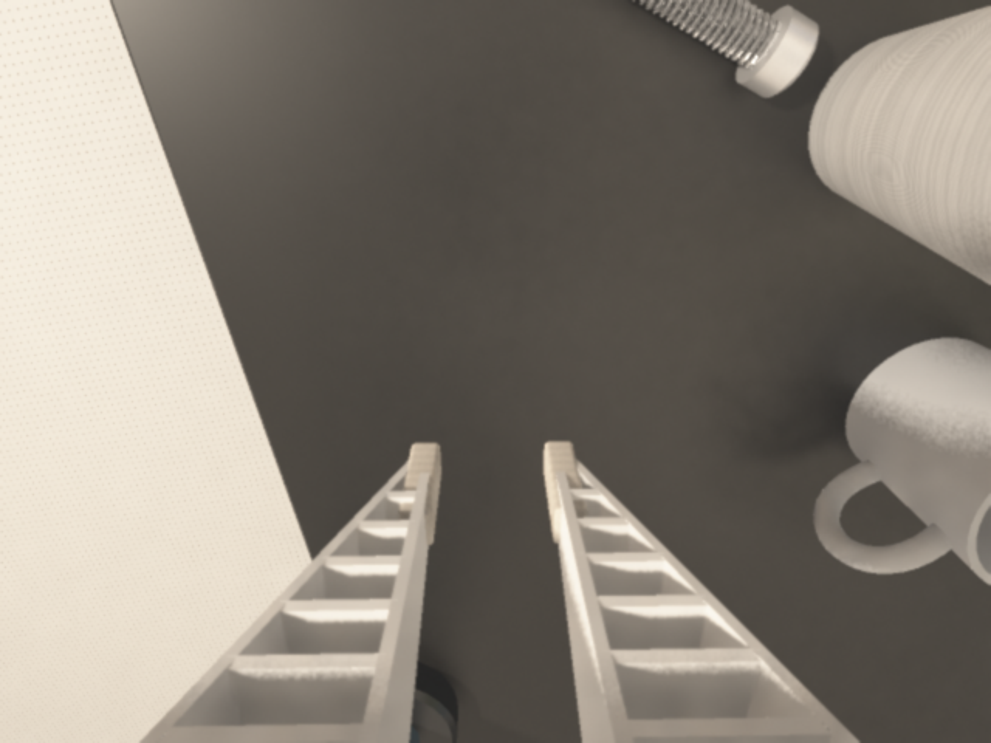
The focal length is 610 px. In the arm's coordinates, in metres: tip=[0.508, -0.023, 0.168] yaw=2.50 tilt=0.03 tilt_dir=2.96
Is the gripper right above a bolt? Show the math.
Bolt: pixel (748, 37)
Spot straight below the gripper: (481, 269)
Error right in the picture ≈ 0.086 m
Error up in the picture ≈ 0.079 m
Picture right, in the arm's axes = (cos(yaw), sin(yaw)) = (cos(2.50), sin(2.50)) = (-0.801, 0.598)
Picture up, in the arm's axes = (-sin(yaw), cos(yaw)) = (-0.598, -0.801)
Move = error right * picture right + error up * picture up = 0.086 * (-0.801, 0.598) + 0.079 * (-0.598, -0.801) = (-0.116, -0.012) m
Goal = tip + move = (0.508, -0.023) + (-0.116, -0.012) = (0.392, -0.035) m
Distance to move = sqrt((-0.116)^2 + (-0.012)^2) = 0.117 m
Lined up (within 0.02 m)? 0.117 >= 0.02, so no
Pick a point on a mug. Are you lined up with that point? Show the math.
Mug: pixel (920, 457)
Spot straight below the gripper: (481, 269)
Error right in the picture ≈ 0.166 m
Error up in the picture ≈ -0.063 m
Picture right, in the arm's axes = (cos(yaw), sin(yaw)) = (cos(2.50), sin(2.50)) = (-0.801, 0.598)
Picture up, in the arm's axes = (-sin(yaw), cos(yaw)) = (-0.598, -0.801)
Move = error right * picture right + error up * picture up = 0.166 * (-0.801, 0.598) + (-0.063) * (-0.598, -0.801) = (-0.095, 0.150) m
Goal = tip + move = (0.508, -0.023) + (-0.095, 0.150) = (0.413, 0.127) m
Distance to move = sqrt((-0.095)^2 + 0.150^2) = 0.178 m
Lined up (within 0.02 m)? 0.178 >= 0.02, so no
